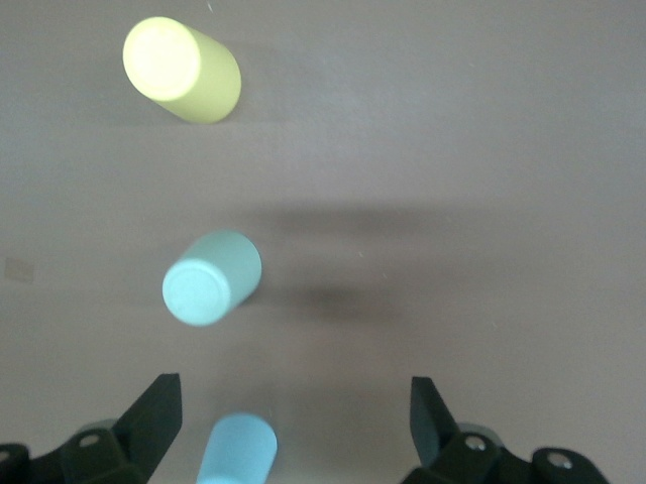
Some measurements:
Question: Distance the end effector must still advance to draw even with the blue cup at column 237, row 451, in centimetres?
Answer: 20.7 cm.

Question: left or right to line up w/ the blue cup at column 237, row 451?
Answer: Left.

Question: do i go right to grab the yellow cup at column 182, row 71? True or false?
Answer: False.

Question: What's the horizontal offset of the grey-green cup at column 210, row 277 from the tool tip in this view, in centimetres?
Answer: 7.6 cm to the left.

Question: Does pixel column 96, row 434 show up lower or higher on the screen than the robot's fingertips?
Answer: Lower.

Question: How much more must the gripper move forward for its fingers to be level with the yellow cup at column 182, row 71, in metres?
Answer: 0.133 m.

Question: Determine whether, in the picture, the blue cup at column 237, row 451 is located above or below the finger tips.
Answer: Below.

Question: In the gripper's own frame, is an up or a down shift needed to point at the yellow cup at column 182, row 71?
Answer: Up.

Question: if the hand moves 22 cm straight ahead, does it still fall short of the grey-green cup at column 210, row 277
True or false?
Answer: False.

